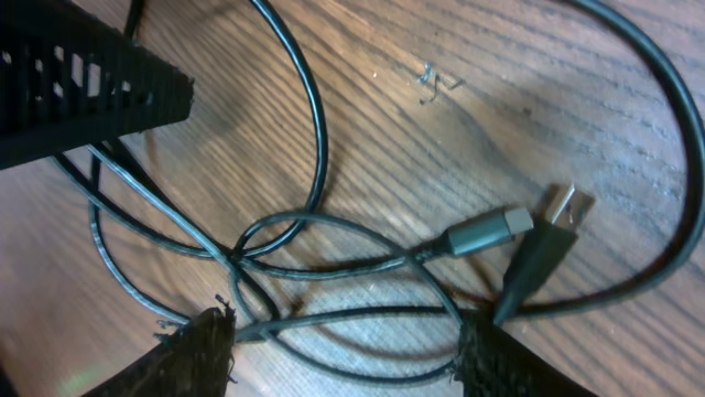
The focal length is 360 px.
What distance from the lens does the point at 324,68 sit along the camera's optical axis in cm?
15.3

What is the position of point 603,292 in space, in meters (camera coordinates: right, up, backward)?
(0.084, -0.032, -0.117)

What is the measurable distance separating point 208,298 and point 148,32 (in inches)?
5.92

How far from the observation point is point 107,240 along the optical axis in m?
0.23

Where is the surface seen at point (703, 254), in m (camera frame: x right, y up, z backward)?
(0.106, -0.017, -0.106)

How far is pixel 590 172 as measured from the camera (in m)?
0.12

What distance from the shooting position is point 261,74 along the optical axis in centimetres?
16.7

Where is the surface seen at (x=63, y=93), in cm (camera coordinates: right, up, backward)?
(-9.0, 3.3, -11.2)

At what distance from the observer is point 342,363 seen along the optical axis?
16.0 cm

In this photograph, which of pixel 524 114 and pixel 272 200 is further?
pixel 272 200

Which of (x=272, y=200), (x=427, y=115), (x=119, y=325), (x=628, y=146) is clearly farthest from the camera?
(x=119, y=325)

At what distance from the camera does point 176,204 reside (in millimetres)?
197

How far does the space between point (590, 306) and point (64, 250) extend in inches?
12.16

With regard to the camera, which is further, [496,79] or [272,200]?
[272,200]

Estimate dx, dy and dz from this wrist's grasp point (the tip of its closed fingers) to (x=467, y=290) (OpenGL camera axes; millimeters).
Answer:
(45, -1, -41)

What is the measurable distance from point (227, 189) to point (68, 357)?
198mm

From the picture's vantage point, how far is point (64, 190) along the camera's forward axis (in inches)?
9.53

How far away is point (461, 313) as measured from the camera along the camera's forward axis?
137 mm

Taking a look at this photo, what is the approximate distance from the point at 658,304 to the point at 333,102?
135 millimetres

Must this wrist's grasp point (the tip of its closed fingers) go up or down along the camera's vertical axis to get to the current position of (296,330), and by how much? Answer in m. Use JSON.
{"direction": "down", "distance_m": 0.028}

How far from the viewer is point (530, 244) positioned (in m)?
0.12

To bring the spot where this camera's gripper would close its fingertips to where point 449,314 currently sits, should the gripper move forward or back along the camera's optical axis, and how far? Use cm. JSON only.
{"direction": "forward", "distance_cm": 4.4}

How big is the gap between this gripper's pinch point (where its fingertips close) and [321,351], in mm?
80

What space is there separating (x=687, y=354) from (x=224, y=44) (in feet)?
0.71

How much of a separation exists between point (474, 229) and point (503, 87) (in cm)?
5.1

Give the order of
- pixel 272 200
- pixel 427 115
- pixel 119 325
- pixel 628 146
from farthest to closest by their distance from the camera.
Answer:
1. pixel 119 325
2. pixel 272 200
3. pixel 427 115
4. pixel 628 146

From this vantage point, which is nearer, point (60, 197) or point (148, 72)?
point (148, 72)
